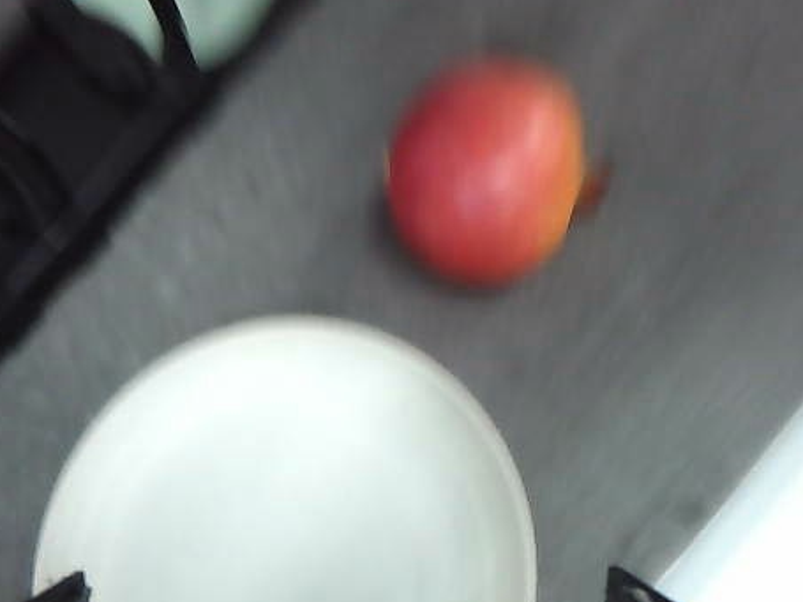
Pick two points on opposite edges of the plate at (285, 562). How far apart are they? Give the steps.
True span ≈ 20.2 cm
Edges: (34, 571), (535, 571)
Span in pixels = 535 − 34 = 501 px
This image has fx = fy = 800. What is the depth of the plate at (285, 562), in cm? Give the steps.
Depth = focal length × true span / span in pixels = 800 × 20.2 / 501 = 32.3 cm
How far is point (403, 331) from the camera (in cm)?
34.9
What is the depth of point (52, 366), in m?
0.38
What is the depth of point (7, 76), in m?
0.41
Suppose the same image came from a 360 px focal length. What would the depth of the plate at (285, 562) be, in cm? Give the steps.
Depth = focal length × true span / span in pixels = 360 × 20.2 / 501 = 14.5 cm
